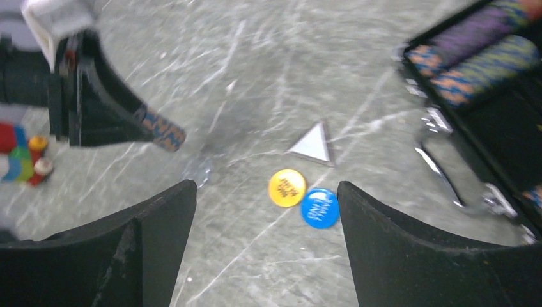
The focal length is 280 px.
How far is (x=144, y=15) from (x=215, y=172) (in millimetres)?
400

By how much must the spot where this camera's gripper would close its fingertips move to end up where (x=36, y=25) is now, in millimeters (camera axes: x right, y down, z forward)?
(-188, -121, 73)

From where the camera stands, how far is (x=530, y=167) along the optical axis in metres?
0.282

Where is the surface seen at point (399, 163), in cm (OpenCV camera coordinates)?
(14.9, 1.3, 33.3)

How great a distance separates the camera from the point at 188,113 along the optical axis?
46.7 cm

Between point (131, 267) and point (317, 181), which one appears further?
point (317, 181)

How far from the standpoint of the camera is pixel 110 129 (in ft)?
1.008

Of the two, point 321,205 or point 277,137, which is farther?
point 277,137

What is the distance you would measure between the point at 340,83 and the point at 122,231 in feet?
1.162

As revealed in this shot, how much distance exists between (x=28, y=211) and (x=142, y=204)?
25.14 inches

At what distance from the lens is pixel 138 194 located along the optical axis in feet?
1.519

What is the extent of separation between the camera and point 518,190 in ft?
0.836

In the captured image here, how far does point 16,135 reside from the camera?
0.553 metres

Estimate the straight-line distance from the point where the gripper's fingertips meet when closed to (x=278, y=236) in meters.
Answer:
0.232

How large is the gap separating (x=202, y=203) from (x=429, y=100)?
12.98 inches

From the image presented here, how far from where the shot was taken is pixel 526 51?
0.275 metres

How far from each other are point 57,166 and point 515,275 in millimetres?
700

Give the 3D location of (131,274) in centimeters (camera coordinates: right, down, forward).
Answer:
(-4.5, 3.8, 8.5)

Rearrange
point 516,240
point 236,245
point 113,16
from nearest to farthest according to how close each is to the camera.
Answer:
point 516,240 → point 236,245 → point 113,16

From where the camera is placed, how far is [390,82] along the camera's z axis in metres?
0.362

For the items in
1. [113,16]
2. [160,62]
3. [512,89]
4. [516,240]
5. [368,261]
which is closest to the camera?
[368,261]

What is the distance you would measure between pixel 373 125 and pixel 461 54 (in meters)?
0.120

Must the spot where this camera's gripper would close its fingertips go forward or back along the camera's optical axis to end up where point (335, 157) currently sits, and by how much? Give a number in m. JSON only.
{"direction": "forward", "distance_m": 0.213}

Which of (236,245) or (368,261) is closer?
(368,261)

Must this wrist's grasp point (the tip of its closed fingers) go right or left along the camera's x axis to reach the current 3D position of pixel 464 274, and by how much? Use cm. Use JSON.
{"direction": "right", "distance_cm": 4.0}

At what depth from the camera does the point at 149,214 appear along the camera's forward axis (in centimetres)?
9.6

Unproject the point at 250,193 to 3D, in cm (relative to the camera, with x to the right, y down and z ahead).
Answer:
(-3.5, 5.8, 39.1)
